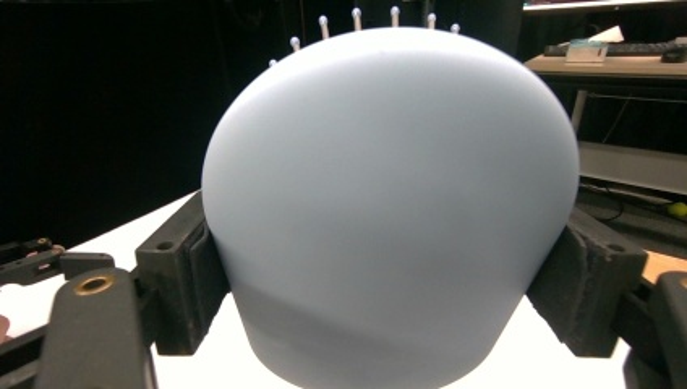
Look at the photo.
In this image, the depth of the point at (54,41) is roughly 34.1 in.
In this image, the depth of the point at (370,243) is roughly 2.7 in.
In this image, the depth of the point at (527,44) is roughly 55.6 in.
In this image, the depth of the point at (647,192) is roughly 66.6 in.
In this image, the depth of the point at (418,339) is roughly 3.2 in.
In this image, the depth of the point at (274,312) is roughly 3.2 in.
